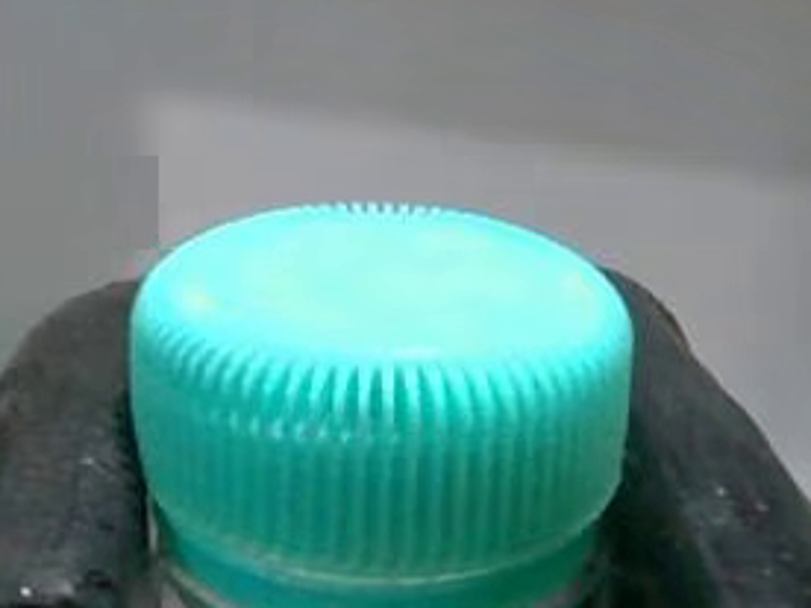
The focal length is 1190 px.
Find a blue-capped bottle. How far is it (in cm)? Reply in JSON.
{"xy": [380, 392], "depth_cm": 6.1}
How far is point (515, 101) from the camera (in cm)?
28.5
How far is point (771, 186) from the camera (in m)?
0.285
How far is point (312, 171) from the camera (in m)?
0.302
